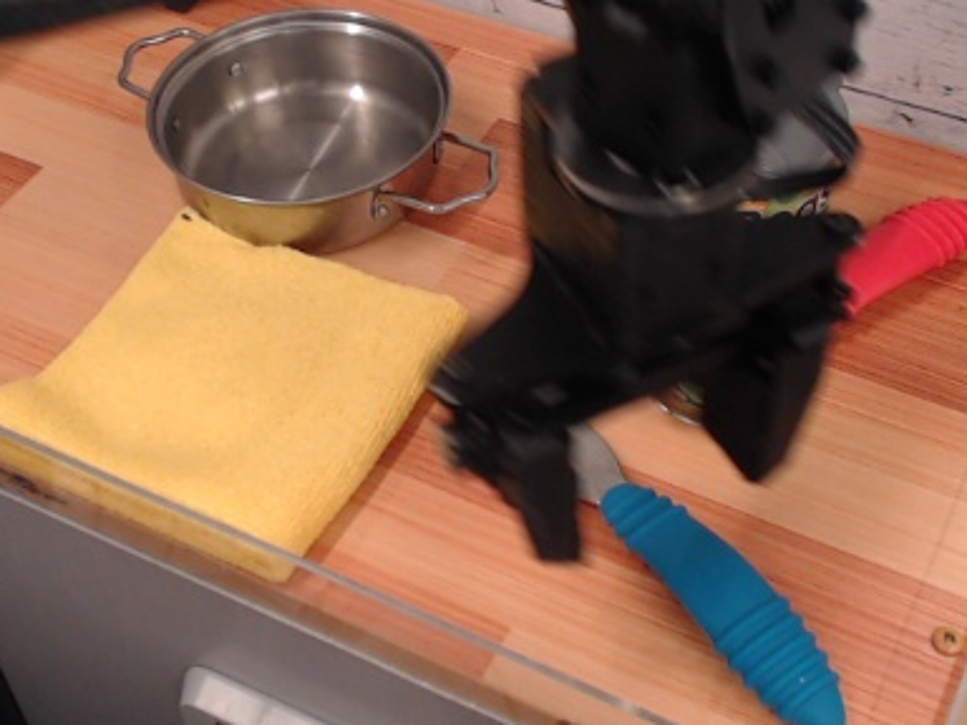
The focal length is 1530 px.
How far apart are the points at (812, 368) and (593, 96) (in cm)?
9.7
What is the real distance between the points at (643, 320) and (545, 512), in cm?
5.3
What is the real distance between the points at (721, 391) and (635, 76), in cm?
12.3
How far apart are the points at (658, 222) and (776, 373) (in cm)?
7.3
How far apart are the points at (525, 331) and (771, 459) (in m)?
0.082
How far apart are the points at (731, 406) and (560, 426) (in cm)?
6.4
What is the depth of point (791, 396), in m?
0.352
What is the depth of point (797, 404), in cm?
35.5
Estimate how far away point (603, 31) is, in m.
0.276
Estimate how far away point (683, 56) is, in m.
0.264
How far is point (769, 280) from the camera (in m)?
0.332
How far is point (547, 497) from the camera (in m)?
0.335
